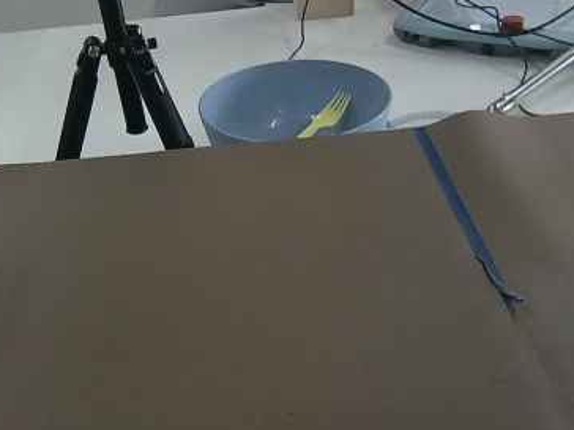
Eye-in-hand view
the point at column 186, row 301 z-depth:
49.0 centimeters
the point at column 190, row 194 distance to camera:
60.0 centimeters
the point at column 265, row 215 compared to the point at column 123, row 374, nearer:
the point at column 123, row 374
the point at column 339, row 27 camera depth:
116.0 centimeters
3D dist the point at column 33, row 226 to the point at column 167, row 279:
13.9 centimeters
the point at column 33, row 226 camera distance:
57.3 centimeters
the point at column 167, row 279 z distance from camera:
51.0 centimeters
